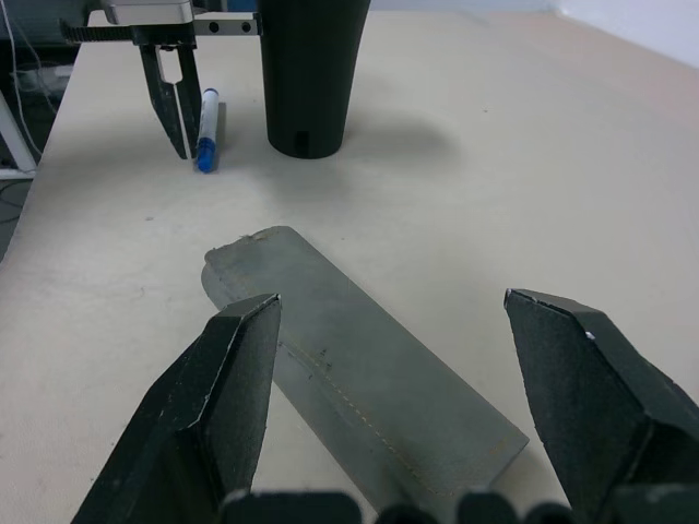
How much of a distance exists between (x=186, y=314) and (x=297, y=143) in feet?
0.51

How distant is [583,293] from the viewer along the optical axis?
0.774 feet

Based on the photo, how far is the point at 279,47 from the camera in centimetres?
26.5

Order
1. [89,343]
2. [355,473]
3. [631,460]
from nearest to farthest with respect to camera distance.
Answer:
[631,460]
[355,473]
[89,343]

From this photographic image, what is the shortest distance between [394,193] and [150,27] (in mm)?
176

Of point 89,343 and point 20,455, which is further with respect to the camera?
point 89,343

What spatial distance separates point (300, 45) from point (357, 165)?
89 millimetres

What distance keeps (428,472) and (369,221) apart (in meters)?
0.16

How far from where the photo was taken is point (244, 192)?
11.02 inches

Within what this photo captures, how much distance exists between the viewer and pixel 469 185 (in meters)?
0.31

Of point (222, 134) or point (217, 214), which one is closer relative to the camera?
point (217, 214)

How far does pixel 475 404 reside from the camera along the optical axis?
0.16m

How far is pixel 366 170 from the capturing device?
31.1 cm

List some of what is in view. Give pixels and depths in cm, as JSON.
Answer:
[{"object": "blue-capped marker", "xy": [205, 130], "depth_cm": 31.1}]

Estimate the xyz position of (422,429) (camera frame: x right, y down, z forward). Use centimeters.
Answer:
(2.7, 5.9, 15.0)

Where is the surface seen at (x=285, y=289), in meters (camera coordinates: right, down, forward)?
(-0.026, 0.013, 0.195)

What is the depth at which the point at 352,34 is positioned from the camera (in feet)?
0.89

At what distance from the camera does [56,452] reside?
0.514ft
